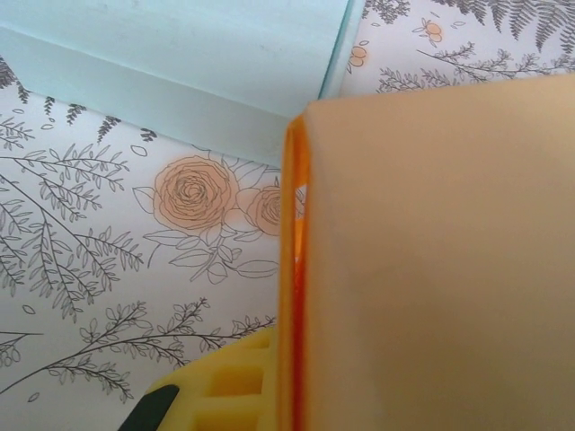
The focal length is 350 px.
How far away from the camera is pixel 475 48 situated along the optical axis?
23.4cm

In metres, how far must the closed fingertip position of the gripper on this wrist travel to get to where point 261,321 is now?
0.064

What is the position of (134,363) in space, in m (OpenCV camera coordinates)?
(-0.064, 0.060, 0.142)

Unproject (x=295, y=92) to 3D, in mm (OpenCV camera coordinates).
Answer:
(2, -52, 148)

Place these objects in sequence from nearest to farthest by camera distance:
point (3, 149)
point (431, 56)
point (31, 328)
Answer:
1. point (31, 328)
2. point (3, 149)
3. point (431, 56)

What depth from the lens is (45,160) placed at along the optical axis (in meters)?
0.166

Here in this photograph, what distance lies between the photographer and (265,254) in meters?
0.165

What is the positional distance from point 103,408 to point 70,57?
0.143 metres

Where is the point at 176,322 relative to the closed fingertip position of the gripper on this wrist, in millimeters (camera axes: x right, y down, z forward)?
(-51, 11, 56)

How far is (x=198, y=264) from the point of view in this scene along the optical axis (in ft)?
0.523

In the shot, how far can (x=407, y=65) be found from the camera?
220 mm

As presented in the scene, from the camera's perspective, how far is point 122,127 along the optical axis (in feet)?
0.583

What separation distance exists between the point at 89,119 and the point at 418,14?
0.717ft

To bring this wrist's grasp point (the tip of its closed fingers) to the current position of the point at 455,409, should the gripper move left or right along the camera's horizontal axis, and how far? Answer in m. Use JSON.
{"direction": "right", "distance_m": 0.021}

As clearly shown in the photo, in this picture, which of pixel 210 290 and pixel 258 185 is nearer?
pixel 210 290

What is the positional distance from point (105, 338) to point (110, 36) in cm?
12.6

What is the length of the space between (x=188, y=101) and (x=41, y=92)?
0.282 feet

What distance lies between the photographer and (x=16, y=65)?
6.32 inches

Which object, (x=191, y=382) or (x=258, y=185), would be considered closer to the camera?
(x=191, y=382)

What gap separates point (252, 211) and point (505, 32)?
22.4 cm

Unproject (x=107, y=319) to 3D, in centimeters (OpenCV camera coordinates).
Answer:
(-7.7, 4.3, 14.6)

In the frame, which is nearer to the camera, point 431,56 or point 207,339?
point 207,339

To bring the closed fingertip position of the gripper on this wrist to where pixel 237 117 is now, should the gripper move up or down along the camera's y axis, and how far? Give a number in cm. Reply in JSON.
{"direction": "up", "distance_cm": 7.7}

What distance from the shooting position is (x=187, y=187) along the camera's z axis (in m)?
0.172

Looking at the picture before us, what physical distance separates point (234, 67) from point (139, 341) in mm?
122

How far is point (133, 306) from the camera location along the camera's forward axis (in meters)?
0.149

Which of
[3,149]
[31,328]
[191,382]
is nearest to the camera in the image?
[191,382]
